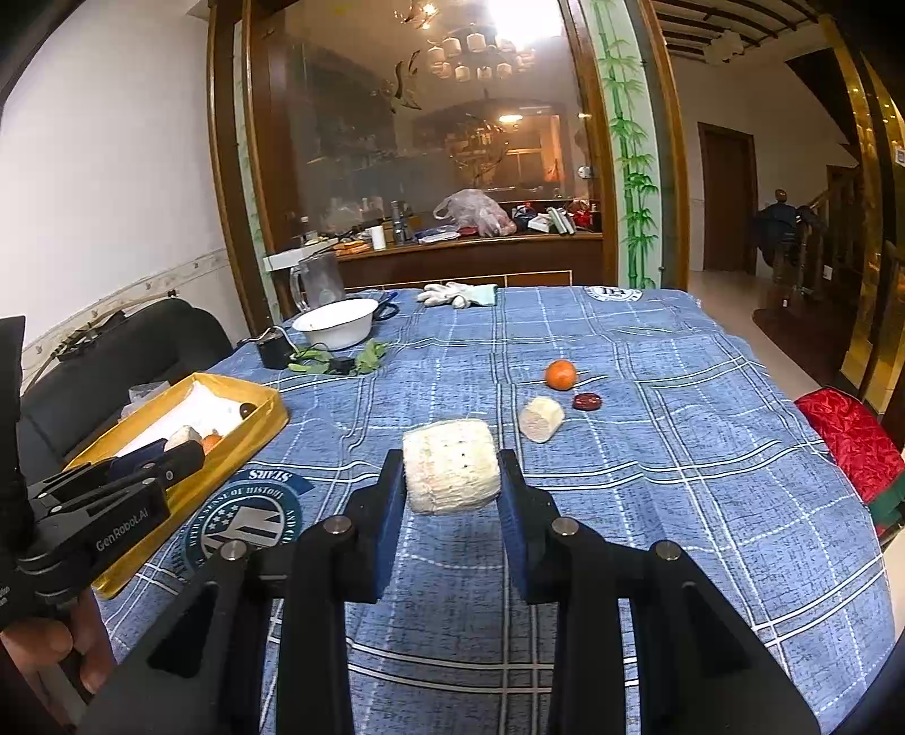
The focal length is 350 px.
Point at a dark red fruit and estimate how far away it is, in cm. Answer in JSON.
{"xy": [585, 400], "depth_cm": 33.2}
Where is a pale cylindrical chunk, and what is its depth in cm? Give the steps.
Position in the image: (451, 474)
Opposite edges: (405, 472), (497, 461)
Span in the image = √((497 - 405)² + (472 - 461)²) = 93 px
Actual span ≈ 2.9 cm
Depth = focal length × actual span / span in the image = 350 × 2.9 / 93 = 10.9 cm
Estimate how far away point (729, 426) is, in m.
0.244
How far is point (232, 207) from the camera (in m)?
1.202
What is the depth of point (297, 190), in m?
1.253
